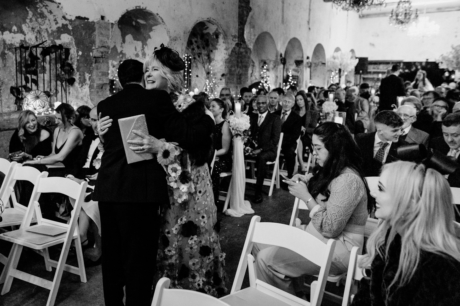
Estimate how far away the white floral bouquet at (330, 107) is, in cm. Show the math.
Opposite edges: (321, 107), (338, 107)
Physical size ~ 28.5 cm
Apparent size = 338 - 321 = 17 px
Focal length ~ 400 px
Distance = focal length * physical size / apparent size = 400 * 28.5 / 17 = 670.6 cm
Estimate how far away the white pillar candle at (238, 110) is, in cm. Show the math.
Opposite edges: (238, 101), (237, 117)
Physical size ~ 18.8 cm
Apparent size = sqrt((238 - 237)**2 + (117 - 101)**2) = 16 px
Distance = focal length * physical size / apparent size = 400 * 18.8 / 16 = 470.0 cm
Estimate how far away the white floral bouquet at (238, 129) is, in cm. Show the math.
Opposite edges: (243, 113), (243, 142)
Physical size ~ 34.3 cm
Apparent size = 142 - 113 = 29 px
Distance = focal length * physical size / apparent size = 400 * 34.3 / 29 = 473.1 cm
